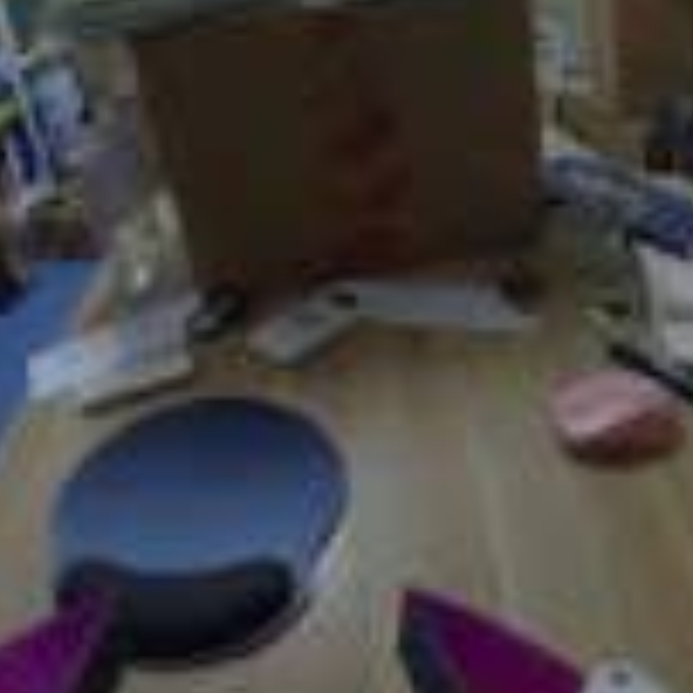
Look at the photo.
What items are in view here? A cardboard box, a mouse pad with a wrist rest, a pink mouse, a white remote control, some white papers, a clear container and a pen-like dark object are on the desk.
What depth would a depth sensor at the camera report for the point @ (140, 380)? 54.9 cm
The wooden table @ (442, 483) — depth? 42.2 cm
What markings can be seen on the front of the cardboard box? There is a column of blurry red markings running down its front.
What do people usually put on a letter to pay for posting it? A postage stamp
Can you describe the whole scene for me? A light wooden desk holds a few everyday items, with a big cardboard box standing at the back. A mouse pad lies at the front left, a mouse is on the right, and a white remote control rests near the box. The tips of a purple and black gripper poke in at the bottom.
